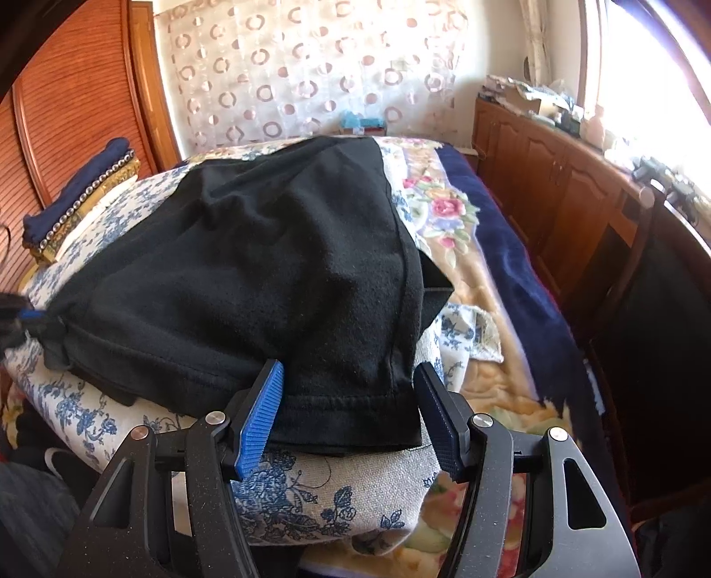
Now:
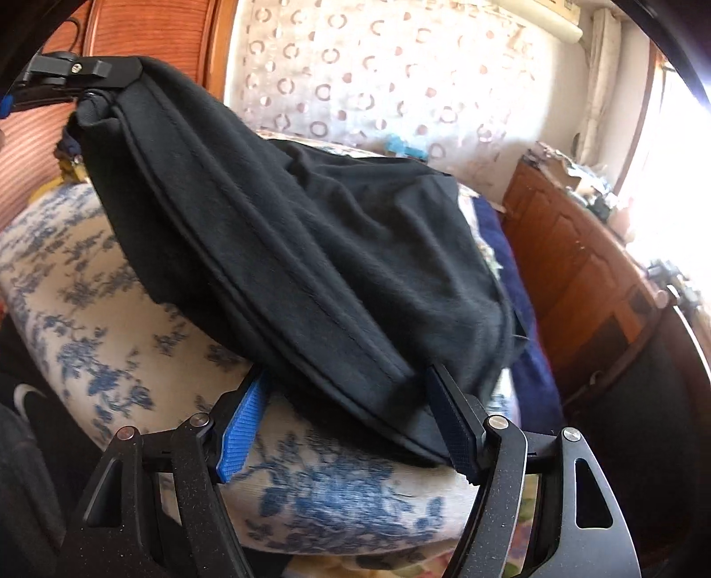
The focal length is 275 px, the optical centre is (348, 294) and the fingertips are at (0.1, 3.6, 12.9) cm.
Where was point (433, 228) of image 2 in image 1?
[327, 200]
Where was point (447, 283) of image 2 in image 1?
[322, 258]
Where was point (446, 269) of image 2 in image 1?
[325, 242]
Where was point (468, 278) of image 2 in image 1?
[362, 242]
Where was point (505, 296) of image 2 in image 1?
[409, 246]
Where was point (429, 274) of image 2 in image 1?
[304, 254]
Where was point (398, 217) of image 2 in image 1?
[286, 203]
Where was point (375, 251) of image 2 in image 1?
[259, 252]
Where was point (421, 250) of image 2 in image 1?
[302, 230]
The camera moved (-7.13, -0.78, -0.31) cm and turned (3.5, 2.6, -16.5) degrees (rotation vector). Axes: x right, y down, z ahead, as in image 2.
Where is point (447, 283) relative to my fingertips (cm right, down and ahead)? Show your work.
In image 1: (322, 258)
Lens distortion: small
Corrected for the turn = (322, 258) rotated by (-3.5, -2.6, 16.5) degrees = (319, 267)
Disparity in x = 319 − 447 = -128 px
Pixels from centre = 319 − 348 = -29 px
Depth = (focal length × move right − pixels from centre × move ahead) / disparity = (275 × (-7.13) − (-29) × (-0.31)) / (-128) = (-1960.75 − 8.99) / (-128) = -1969.74 / (-128) = 15.4 cm
Right of the camera ≈ 5.8 cm
Down from the camera ≈ -0.6 cm
From the fingertips = (right, down, depth) − fingertips = (5.8, -0.6, 15.4) − (0.1, 3.6, 12.9) = (5.7, -4.2, 2.5) cm
Between the fingers? no
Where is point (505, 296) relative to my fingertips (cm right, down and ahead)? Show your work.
In image 1: (409, 246)
Lens distortion: too large to triangulate
Estimated depth ≈ 15.9 cm
Right of the camera ≈ 10.3 cm
Down from the camera ≈ 0.1 cm
From the fingertips = (right, down, depth) − fingertips = (10.3, 0.1, 15.9) − (0.1, 3.6, 12.9) = (10.2, -3.5, 3.0) cm
Between the fingers? no
